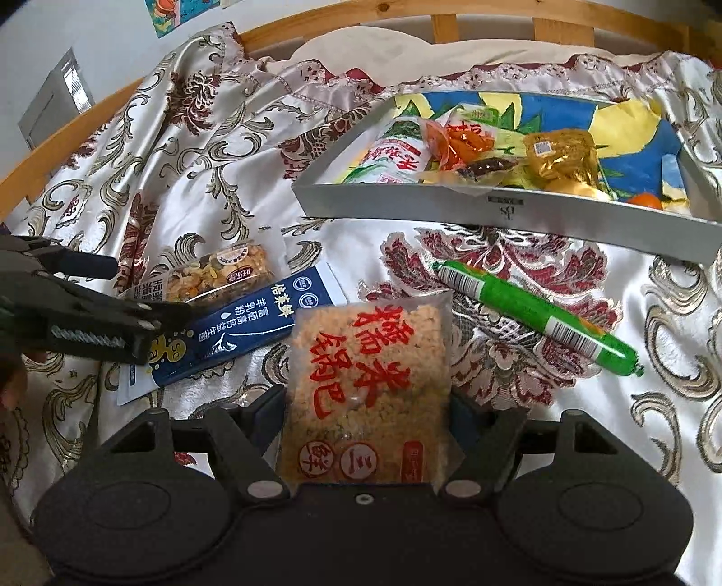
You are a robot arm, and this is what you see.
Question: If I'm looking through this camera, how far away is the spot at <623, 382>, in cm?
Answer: The depth is 14.1 centimeters.

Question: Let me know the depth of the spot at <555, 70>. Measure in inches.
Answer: Estimated at 13.8 inches.

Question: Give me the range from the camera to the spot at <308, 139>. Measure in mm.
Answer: About 362 millimeters from the camera.

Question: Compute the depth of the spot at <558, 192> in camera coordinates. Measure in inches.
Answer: I'd estimate 6.9 inches.

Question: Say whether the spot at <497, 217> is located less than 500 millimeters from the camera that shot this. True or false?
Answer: true

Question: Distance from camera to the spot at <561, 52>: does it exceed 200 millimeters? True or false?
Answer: true

